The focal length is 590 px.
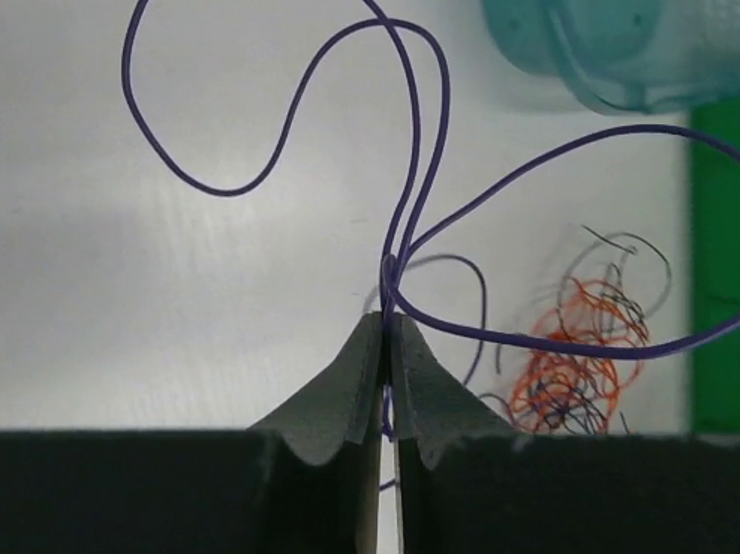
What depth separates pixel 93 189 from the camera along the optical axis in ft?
0.90

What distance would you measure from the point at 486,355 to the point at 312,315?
138 mm

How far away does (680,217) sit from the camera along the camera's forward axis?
1.644ft

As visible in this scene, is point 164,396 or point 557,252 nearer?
point 164,396

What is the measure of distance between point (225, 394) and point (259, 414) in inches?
0.95

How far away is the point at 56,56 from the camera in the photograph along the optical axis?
0.26 meters

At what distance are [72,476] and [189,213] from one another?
282 millimetres

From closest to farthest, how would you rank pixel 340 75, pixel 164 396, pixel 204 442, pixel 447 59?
pixel 204 442 → pixel 164 396 → pixel 340 75 → pixel 447 59

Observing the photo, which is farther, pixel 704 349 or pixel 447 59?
pixel 704 349

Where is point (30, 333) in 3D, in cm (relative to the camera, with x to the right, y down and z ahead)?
(-15.9, 2.6, 27.0)

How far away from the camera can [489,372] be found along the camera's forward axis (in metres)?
0.41

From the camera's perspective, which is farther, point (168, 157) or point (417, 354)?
point (168, 157)

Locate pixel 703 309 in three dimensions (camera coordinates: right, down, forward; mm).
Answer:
(302, 30, 518)

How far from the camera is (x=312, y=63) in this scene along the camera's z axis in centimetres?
31.9

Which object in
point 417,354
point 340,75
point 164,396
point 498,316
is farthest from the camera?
point 498,316

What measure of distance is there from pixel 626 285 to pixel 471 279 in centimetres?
16.7

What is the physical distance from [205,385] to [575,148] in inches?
12.12

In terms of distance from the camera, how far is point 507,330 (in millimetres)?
415

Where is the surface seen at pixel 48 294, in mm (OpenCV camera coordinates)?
(-152, 8, 272)

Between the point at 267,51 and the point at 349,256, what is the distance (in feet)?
0.40

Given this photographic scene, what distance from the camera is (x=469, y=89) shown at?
0.37 meters

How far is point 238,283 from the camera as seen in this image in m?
0.32

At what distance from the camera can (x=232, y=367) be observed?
0.32 meters
